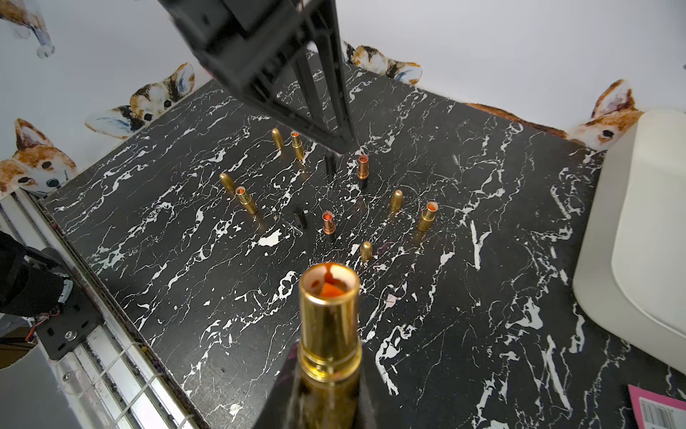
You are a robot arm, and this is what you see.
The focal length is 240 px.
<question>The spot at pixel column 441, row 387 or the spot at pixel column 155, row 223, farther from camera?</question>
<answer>The spot at pixel column 155, row 223</answer>
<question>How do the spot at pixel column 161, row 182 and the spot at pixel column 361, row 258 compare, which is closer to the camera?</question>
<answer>The spot at pixel column 361, row 258</answer>
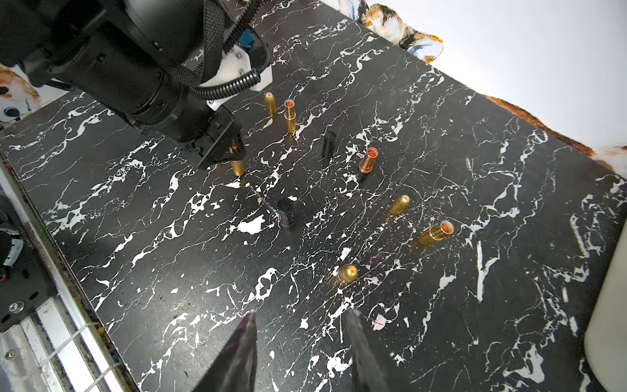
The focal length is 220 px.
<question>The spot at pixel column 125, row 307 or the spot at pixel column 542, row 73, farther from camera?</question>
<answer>The spot at pixel column 542, row 73</answer>
